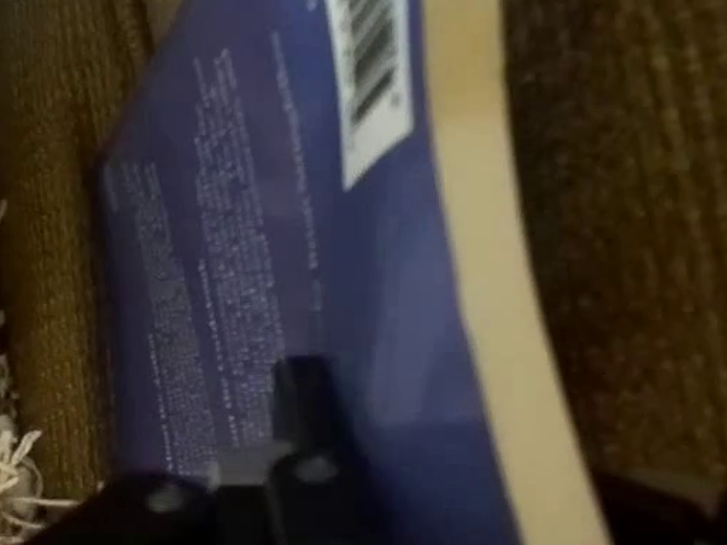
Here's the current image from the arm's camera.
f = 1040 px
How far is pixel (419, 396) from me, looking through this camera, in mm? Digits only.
121
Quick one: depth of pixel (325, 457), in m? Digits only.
0.131
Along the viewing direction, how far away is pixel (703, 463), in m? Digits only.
0.157
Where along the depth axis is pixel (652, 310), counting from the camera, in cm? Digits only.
16.2
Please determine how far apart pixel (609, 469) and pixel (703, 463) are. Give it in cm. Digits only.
1.5
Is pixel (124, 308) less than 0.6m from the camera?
Yes
